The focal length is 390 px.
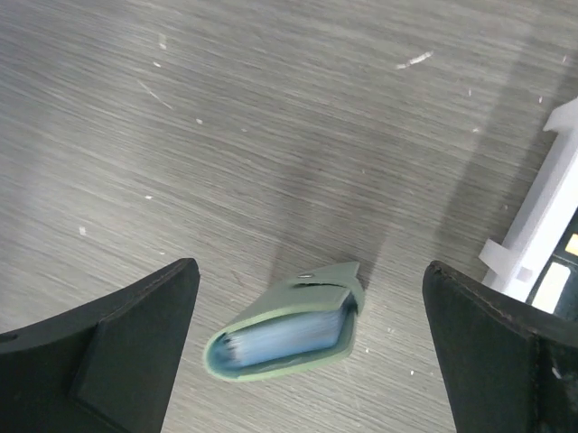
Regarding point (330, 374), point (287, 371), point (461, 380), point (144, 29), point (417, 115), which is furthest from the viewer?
point (144, 29)

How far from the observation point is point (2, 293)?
0.361m

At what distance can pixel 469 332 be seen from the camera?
10.2 cm

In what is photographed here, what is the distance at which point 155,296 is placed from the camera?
11.4 cm

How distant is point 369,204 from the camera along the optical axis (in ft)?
0.883

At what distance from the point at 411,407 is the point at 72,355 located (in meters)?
0.258

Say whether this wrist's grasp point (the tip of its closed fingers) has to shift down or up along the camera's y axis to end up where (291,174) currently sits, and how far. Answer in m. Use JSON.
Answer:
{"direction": "up", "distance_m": 0.050}

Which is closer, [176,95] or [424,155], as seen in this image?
[424,155]

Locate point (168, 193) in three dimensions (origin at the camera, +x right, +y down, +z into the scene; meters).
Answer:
(-0.093, -0.018, 0.310)

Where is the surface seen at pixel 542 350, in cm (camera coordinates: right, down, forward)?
(4.7, 2.5, 6.8)

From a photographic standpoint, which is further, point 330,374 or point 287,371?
point 330,374

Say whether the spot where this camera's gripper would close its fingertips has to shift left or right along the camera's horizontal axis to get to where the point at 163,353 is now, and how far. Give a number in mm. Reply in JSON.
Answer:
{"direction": "left", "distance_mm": 45}

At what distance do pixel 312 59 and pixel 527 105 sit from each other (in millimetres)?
144

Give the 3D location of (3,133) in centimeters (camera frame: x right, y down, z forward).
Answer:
(-24.3, -7.1, 34.8)

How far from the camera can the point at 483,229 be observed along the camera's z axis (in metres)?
0.250

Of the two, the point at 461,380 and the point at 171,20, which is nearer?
the point at 461,380

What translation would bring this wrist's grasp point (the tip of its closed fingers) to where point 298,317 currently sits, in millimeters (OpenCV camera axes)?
(-2, 29, 37)

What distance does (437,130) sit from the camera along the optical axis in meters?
0.254

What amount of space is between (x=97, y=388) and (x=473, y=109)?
252mm

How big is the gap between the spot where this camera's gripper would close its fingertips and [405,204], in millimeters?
138

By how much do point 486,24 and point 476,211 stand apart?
0.120 m

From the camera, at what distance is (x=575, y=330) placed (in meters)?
0.076

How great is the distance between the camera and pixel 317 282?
0.228 m

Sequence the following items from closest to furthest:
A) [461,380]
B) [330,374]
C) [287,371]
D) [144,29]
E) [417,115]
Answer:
1. [461,380]
2. [287,371]
3. [417,115]
4. [330,374]
5. [144,29]

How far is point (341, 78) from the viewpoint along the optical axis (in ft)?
0.880

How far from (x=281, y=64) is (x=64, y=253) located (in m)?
0.238

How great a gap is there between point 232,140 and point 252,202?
48 millimetres
